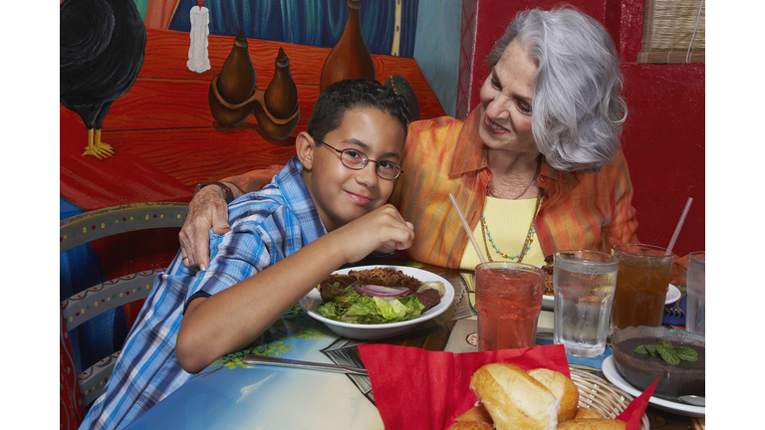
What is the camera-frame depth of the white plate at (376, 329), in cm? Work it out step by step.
Edges: (298, 302), (453, 302)
Real size across the view ≈ 31.3 cm
Apparent size = 453 - 298 = 155 px
Focal length ≈ 490 px
Distance = focal length × real size / apparent size = 490 × 31.3 / 155 = 98.9 cm
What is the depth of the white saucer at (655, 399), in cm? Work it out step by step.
Edges: (603, 360), (703, 417)
Real size across the view ≈ 17.3 cm
Apparent size = √((703 - 603)² + (417 - 360)²) = 115 px
Distance = focal length × real size / apparent size = 490 × 17.3 / 115 = 73.7 cm
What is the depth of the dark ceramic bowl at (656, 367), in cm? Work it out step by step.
Edges: (615, 363), (704, 363)
Real size across the view ≈ 13.9 cm
Apparent size = 704 - 615 = 89 px
Distance = focal length × real size / apparent size = 490 × 13.9 / 89 = 76.5 cm
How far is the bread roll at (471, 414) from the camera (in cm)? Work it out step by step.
Edges: (454, 419), (493, 422)
Real size across the view ≈ 5.2 cm
Apparent size = √((493 - 454)² + (422 - 419)²) = 39 px
Distance = focal length × real size / apparent size = 490 × 5.2 / 39 = 65.3 cm
